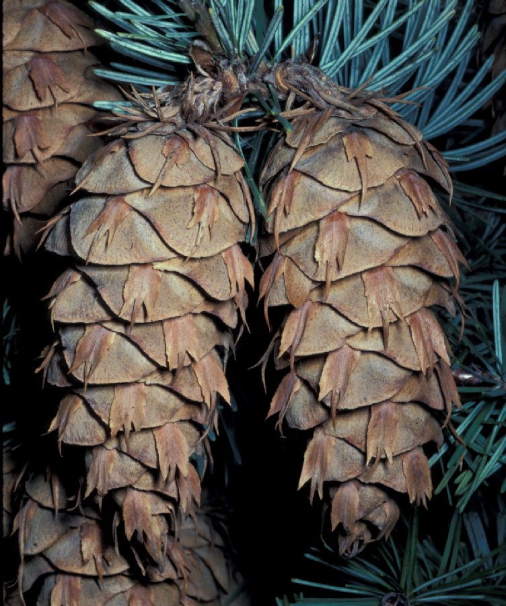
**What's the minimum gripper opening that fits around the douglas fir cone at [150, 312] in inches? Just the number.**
1.1

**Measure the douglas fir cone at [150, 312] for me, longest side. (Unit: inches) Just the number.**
3.0

